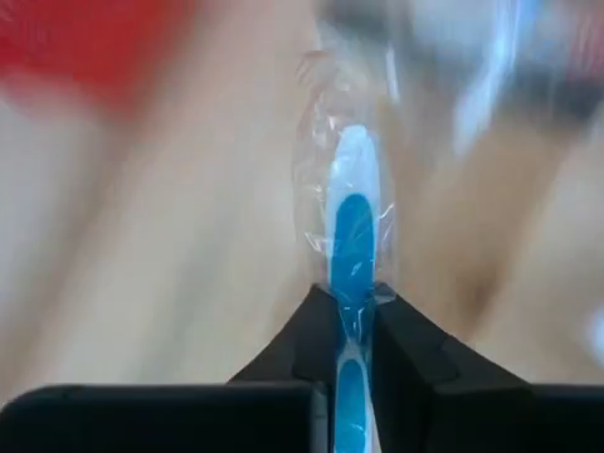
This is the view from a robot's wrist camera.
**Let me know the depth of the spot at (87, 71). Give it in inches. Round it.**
Looks like 9 inches.

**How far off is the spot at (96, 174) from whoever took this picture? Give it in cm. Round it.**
Somewhere near 23 centimeters.

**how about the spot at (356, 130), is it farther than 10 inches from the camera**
Nope.

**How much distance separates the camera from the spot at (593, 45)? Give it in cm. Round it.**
Its depth is about 18 centimeters.

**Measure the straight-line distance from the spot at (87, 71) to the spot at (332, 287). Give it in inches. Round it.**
Straight line: 8 inches.

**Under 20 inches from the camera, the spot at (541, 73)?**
Yep.

